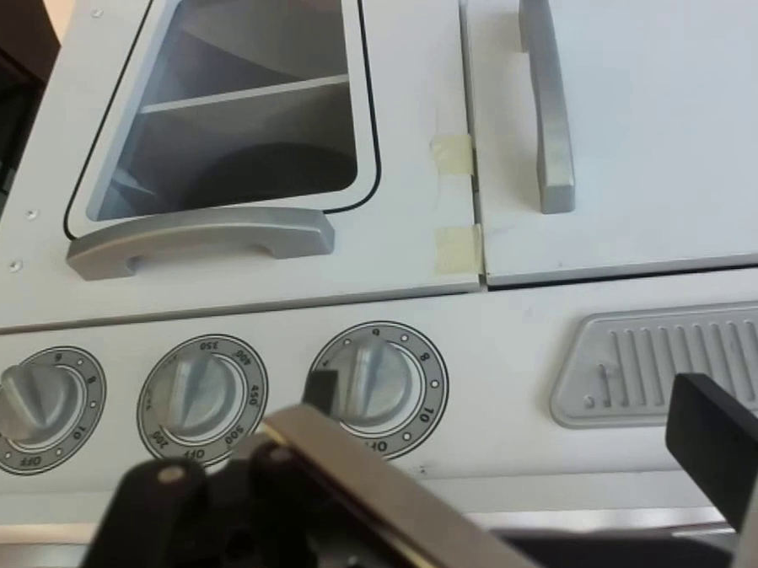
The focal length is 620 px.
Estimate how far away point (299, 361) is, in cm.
25.1
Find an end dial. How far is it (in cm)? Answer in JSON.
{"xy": [37, 401], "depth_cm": 25.6}
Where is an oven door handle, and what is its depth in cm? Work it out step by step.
Pixel: (201, 235)
Edge pixels: (66, 253), (330, 224)
Apparent span = √((330 - 66)² + (253 - 224)²) = 266 px
True span ≈ 12.0 cm
Distance from the camera = focal length · true span / apparent span = 620 · 12.0 / 266 = 28.0 cm
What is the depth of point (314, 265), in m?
0.268
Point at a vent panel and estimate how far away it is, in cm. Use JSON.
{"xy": [736, 357], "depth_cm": 21.6}
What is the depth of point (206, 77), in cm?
39.6
